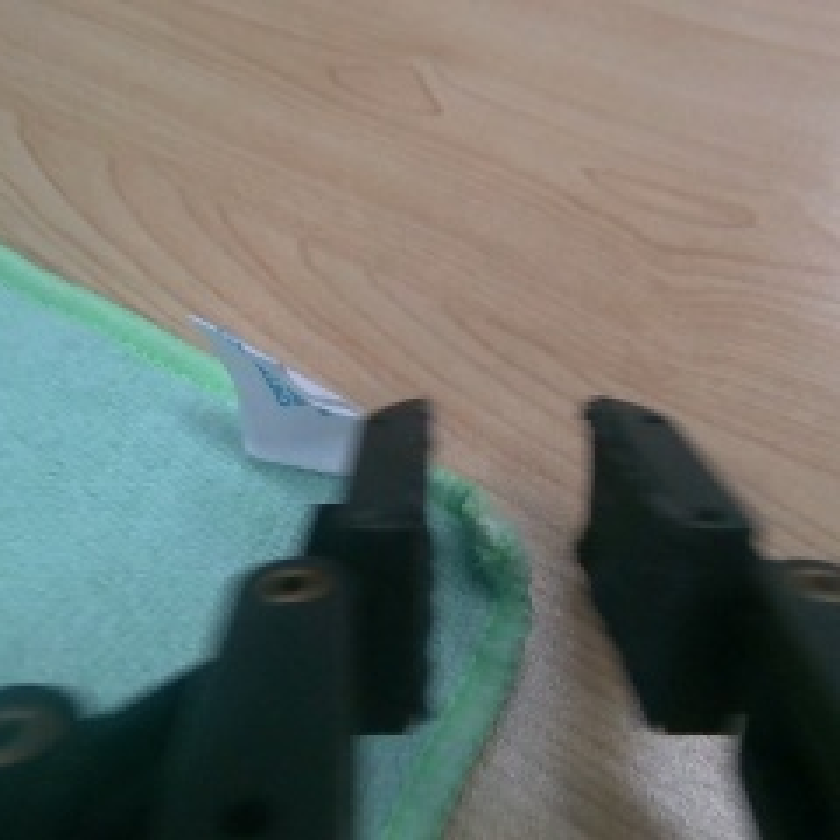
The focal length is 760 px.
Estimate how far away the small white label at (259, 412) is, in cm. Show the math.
Physical span ~ 1.5 cm
Opposite edges: (242, 442), (286, 367)
Span in pixels = sqrt((286 - 242)**2 + (442 - 367)**2) = 87 px
Depth = focal length * physical span / span in pixels = 760 * 1.5 / 87 = 13.1 cm
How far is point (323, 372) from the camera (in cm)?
13.7
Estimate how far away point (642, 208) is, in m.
0.157
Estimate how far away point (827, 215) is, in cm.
15.5
